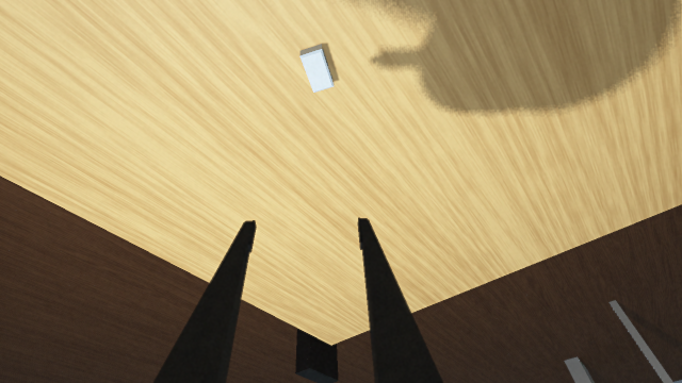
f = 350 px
**Question:** Quick one: point (254,190) or the block at (317,68), which is farther out from the camera?
**Answer:** point (254,190)

**Question:** Is the gap between the camera and point (210,16) smaller than 6 inches? Yes or no?
**Answer:** no

**Question:** Which one is farther, camera-wise: point (654,223) or point (61,171)?
**Answer:** point (654,223)

**Question:** Can you see whether point (50,205) or point (597,177) is farther from the camera?
**Answer:** point (50,205)

**Question:** Camera-to-point (398,249) range?
**Answer:** 17.7 inches

